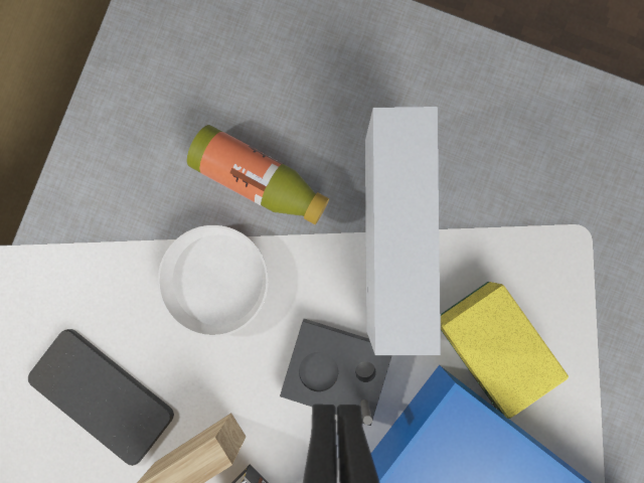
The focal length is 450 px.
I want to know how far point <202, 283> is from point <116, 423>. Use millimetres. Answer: 170 mm
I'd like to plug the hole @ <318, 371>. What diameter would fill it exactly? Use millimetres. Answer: 40 mm
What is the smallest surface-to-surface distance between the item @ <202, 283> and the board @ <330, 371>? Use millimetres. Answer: 43 mm
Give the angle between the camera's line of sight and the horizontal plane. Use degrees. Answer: 88 deg
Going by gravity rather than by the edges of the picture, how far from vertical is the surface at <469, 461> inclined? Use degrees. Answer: 90 deg
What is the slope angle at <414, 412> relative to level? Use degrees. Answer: 90 deg
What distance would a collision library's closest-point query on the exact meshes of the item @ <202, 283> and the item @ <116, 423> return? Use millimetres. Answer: 82 mm
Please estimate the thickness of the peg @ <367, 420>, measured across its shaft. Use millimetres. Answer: 8 mm
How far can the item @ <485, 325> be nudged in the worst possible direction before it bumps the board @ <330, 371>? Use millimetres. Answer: 51 mm
